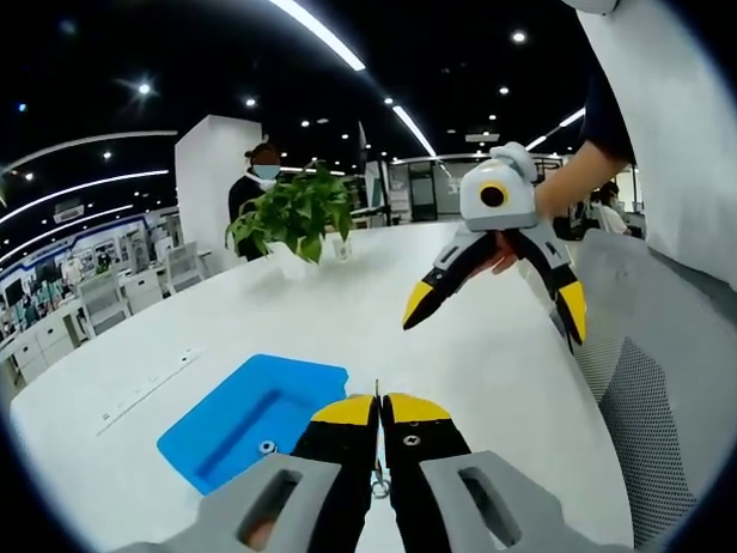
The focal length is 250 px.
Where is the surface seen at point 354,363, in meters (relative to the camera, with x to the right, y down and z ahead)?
(-0.019, 0.113, 0.316)

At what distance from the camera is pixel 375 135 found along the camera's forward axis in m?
4.802

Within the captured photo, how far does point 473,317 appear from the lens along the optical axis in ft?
1.257

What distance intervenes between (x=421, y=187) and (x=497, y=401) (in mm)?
5721

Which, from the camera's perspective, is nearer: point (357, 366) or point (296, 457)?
point (296, 457)

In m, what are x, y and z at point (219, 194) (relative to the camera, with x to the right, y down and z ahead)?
(-1.878, -1.031, 2.660)

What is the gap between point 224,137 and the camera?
2.605 m

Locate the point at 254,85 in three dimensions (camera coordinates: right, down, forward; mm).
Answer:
(-1522, -2493, 2346)

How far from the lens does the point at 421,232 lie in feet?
4.458

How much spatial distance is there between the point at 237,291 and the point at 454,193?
542.7 cm

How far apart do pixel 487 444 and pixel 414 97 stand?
4570 millimetres

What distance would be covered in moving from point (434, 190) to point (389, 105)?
2.363 meters

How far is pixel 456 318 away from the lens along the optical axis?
388 millimetres

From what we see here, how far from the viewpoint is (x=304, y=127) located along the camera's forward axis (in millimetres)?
3936

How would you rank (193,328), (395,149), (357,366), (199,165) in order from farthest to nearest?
(395,149) → (199,165) → (193,328) → (357,366)

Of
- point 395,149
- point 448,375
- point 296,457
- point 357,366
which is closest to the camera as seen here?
point 296,457

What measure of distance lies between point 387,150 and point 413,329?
18.717 ft

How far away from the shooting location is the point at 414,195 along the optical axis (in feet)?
17.995

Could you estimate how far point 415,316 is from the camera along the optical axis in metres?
0.235

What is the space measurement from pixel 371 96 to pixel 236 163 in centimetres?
230.7

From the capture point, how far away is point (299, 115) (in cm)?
349.1

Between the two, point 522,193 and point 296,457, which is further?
point 522,193

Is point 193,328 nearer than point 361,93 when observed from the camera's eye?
Yes
